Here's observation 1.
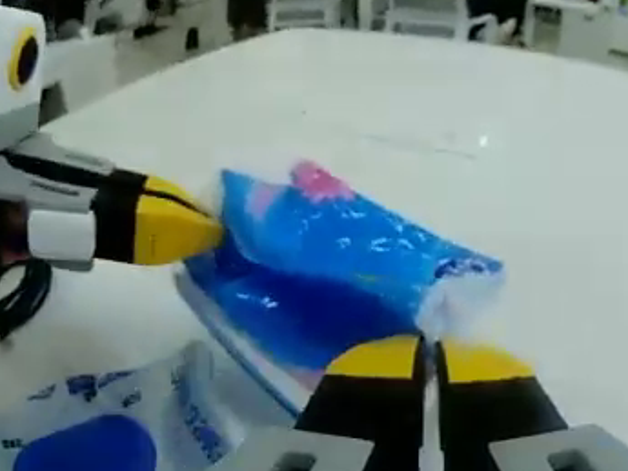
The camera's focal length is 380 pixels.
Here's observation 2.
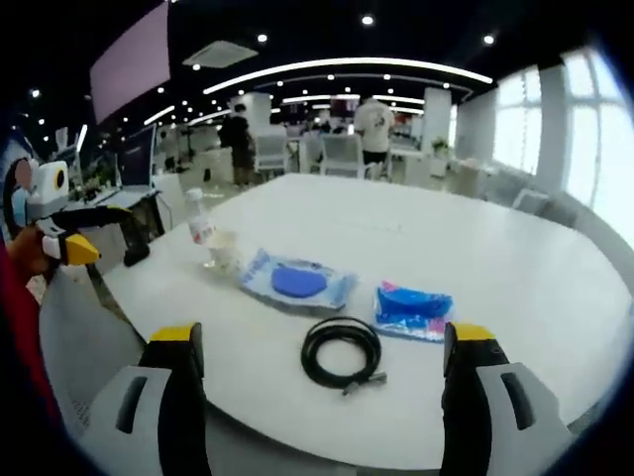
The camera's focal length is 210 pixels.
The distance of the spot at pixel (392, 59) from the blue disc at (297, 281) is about 433.6 cm.
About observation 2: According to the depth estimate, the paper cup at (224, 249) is 35.9 cm from the camera.
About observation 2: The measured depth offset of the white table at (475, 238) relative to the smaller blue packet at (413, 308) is 24.6 cm.
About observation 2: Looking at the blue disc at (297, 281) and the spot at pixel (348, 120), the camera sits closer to the blue disc at (297, 281).
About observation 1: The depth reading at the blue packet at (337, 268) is 14.7 cm.
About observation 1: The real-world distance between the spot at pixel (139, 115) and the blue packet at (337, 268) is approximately 56.1 cm.
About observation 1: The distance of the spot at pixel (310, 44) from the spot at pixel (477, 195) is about 73.0 cm.
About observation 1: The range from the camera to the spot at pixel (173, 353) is 22.0 cm.
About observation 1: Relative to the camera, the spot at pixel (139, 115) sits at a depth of 57.5 cm.
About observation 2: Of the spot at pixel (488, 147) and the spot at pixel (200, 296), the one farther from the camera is the spot at pixel (488, 147).
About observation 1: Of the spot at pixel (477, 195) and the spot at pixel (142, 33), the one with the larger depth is the spot at pixel (142, 33).
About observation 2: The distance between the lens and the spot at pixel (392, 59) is 276.7 cm.
